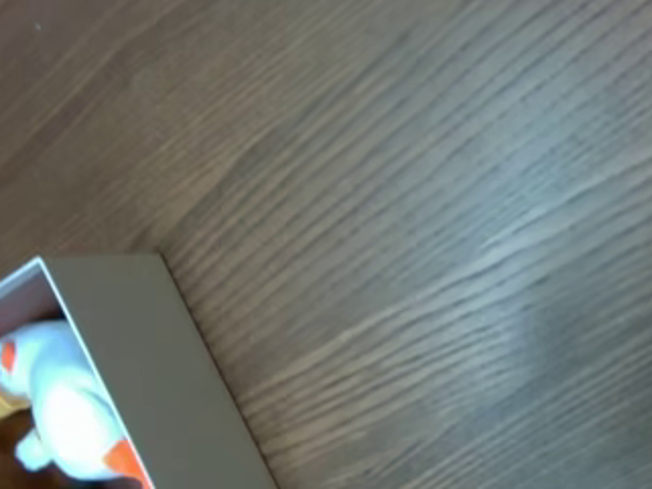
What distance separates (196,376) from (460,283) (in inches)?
6.23

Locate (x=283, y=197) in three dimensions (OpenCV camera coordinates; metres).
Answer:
(-0.023, -0.026, 0.386)

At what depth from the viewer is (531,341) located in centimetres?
33.0

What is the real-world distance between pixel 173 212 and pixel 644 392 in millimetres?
287

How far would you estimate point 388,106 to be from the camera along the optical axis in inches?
14.21

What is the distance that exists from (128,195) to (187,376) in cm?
12.3

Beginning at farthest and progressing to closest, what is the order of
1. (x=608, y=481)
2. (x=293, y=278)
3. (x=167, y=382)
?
(x=293, y=278) → (x=167, y=382) → (x=608, y=481)

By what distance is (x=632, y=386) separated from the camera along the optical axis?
1.017 ft

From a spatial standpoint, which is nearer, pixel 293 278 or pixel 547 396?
pixel 547 396

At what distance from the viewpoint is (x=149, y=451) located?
0.319 m

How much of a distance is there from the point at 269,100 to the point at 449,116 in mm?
107

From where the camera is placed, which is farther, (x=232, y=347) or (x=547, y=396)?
(x=232, y=347)

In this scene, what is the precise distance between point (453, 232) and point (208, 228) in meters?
0.149

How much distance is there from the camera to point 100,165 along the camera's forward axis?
1.429 feet

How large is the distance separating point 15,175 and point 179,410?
0.696 ft

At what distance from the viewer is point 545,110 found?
0.328 m

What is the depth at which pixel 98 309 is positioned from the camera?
345 millimetres

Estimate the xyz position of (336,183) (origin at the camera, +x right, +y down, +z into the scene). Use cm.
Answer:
(0.7, -3.4, 37.3)

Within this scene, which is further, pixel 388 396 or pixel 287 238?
pixel 287 238

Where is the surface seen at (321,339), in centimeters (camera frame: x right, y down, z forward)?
(-0.1, 5.5, 37.7)

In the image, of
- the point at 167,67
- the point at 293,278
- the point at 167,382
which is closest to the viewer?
the point at 167,382

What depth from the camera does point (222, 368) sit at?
403 millimetres

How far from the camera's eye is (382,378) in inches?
14.27
